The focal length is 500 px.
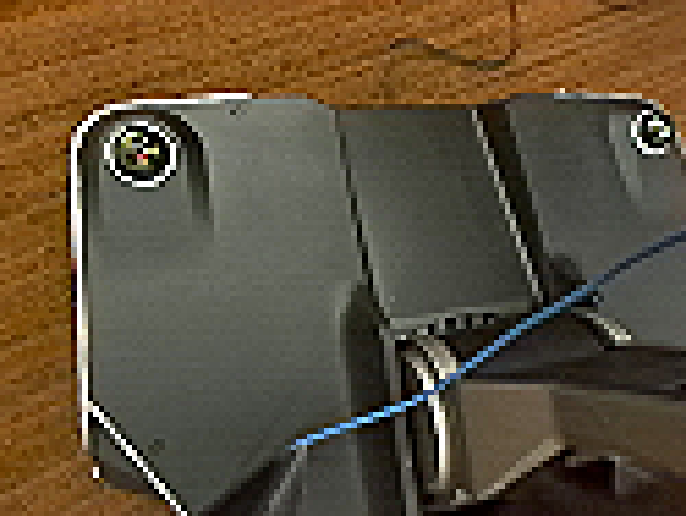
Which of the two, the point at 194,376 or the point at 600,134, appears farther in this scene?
the point at 600,134

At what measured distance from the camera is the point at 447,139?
1.781 feet

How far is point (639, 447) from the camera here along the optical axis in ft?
0.690

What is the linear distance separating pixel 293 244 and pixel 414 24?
0.572 metres

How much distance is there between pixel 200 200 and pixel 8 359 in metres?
0.407

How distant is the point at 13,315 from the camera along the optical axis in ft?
2.142

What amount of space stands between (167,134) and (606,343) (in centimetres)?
39.3

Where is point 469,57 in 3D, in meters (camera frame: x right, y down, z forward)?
(0.216, -0.343, 0.836)

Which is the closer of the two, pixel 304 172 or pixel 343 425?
pixel 343 425

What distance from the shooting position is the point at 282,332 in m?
0.414

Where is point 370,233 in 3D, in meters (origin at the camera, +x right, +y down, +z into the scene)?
(0.027, -0.024, 0.481)

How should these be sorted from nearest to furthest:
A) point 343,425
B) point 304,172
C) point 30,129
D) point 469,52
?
point 343,425
point 304,172
point 30,129
point 469,52

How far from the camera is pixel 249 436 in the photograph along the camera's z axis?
390 mm

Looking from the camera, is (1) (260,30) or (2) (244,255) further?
(1) (260,30)

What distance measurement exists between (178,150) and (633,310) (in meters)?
0.476

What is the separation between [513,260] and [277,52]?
0.487m

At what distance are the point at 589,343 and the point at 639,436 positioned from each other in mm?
168

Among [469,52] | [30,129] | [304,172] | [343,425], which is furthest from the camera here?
[469,52]

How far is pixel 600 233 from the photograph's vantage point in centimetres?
51.7

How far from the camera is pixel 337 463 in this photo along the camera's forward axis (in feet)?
1.266

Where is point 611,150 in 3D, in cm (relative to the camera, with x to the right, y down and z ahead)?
(30.7, -12.2, 54.7)

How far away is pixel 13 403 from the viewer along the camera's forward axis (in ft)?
2.076

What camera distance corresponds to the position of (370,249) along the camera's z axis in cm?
47.4
